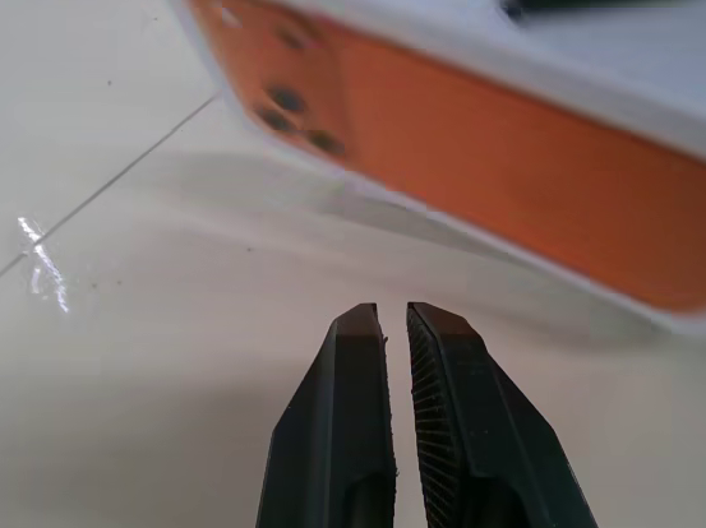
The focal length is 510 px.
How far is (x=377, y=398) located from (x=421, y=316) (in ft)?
0.09

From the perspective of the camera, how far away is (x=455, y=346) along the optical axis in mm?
76

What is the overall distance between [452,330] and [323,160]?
10.3 cm

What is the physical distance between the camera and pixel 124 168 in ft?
0.66

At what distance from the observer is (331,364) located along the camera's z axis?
0.07 m

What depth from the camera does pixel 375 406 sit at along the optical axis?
66mm

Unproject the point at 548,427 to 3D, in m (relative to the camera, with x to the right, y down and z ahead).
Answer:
(0.026, 0.022, 0.068)

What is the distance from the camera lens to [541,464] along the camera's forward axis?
0.06 metres

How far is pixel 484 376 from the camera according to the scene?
71 mm

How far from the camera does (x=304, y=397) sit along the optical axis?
2.71 inches

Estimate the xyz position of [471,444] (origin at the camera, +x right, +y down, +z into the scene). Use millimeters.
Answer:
(14, 22, 60)

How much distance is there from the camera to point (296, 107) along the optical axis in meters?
0.15

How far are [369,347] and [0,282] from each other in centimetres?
16.0

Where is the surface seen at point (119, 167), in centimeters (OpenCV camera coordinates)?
(-9.4, -3.9, 20.0)

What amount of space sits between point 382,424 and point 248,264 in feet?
0.39

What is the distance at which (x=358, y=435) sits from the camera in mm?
62
